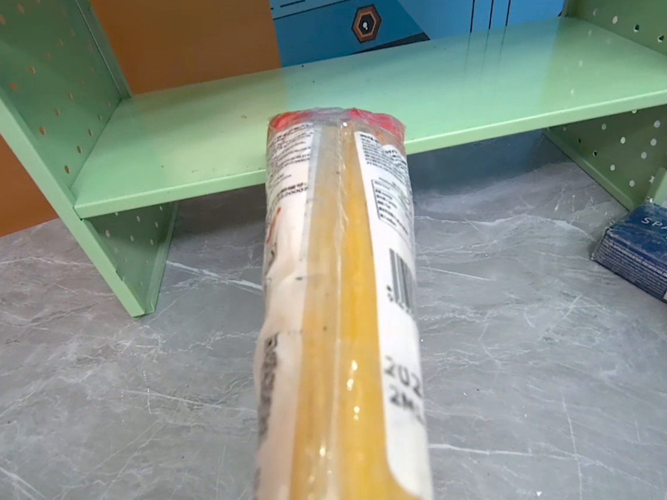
Looking at the spot at <473, 98> and the spot at <181, 437>, the camera sits closer to the spot at <181, 437>.
The distance separating the spot at <181, 196> and the spot at <400, 169> is roughly 206 millimetres.
Measured from the camera, the spot at <181, 196> sits behind the spot at <400, 169> by 154 millimetres.
The spot at <35, 105> sits 288 millimetres from the camera.
The range from the camera to the spot at <586, 245> is 375 millimetres.
Measured in 3D, the distance from the spot at <181, 437> to the spot at <473, 98> is 339 millimetres.
The camera sees the spot at <649, 281> at a depth of 317 millimetres.
